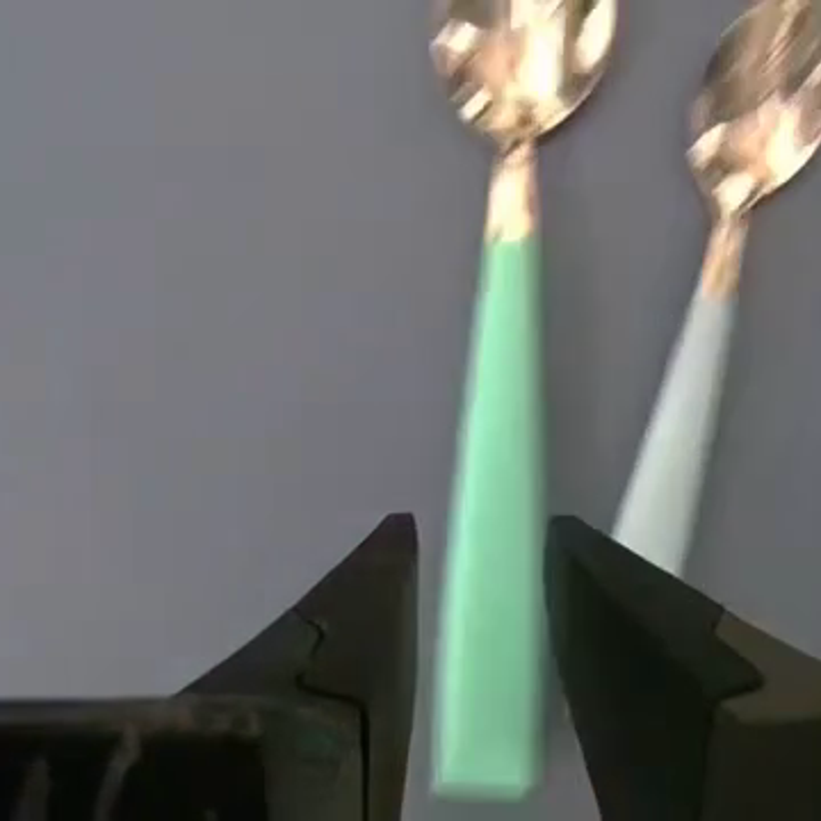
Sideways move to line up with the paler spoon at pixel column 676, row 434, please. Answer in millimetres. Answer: 44 mm right
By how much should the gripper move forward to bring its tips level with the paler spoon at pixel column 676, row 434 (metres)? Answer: Approximately 0.047 m
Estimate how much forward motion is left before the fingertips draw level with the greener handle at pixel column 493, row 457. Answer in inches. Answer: Approximately 1.7 in
